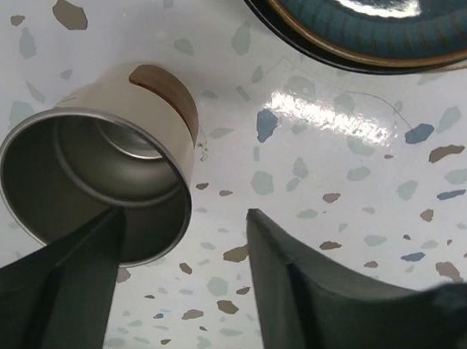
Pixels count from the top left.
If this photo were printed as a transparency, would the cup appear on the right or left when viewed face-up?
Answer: Left
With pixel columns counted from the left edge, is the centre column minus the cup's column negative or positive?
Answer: Positive
